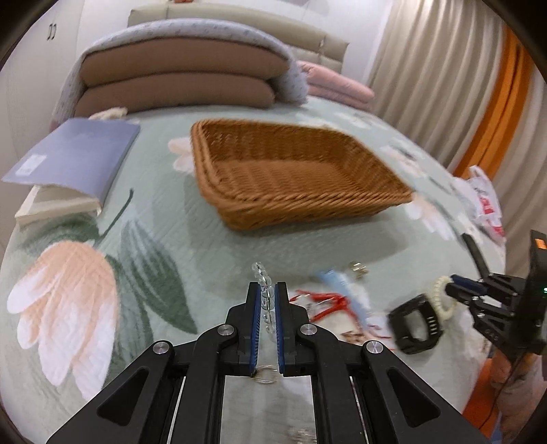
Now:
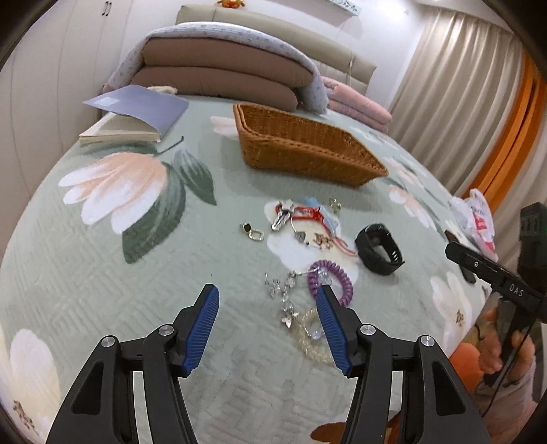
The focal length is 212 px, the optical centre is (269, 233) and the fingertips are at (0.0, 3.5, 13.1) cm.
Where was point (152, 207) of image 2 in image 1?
[114, 354]
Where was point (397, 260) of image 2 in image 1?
[434, 328]
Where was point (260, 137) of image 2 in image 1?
[241, 202]
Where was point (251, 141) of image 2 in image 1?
[228, 211]
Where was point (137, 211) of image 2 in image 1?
[99, 363]
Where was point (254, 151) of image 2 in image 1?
[232, 215]
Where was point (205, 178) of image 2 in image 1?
[170, 279]
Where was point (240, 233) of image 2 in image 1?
[244, 378]
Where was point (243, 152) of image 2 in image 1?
[218, 212]
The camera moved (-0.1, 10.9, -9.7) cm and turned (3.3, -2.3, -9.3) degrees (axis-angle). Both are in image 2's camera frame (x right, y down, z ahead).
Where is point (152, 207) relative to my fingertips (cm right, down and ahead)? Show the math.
Match in image 1: (114, 354)
Lens distortion: too large to triangulate
Estimated depth ≈ 20.6 cm
Right of the camera ≈ -12.8 cm
Down from the camera ≈ -2.9 cm
From the fingertips = (right, down, depth) - fingertips = (-12.8, -2.9, 20.6) - (0.0, 3.5, 13.1) = (-12.8, -6.4, 7.5) cm
Between the fingers? no
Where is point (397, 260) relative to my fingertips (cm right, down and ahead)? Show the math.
Match in image 1: (434, 328)
Lens distortion: too large to triangulate
Estimated depth ≈ 24.9 cm
Right of the camera ≈ 17.4 cm
Down from the camera ≈ 3.6 cm
From the fingertips = (right, down, depth) - fingertips = (17.4, 3.6, 24.9) - (0.0, 3.5, 13.1) = (17.4, 0.1, 11.8) cm
Between the fingers? no
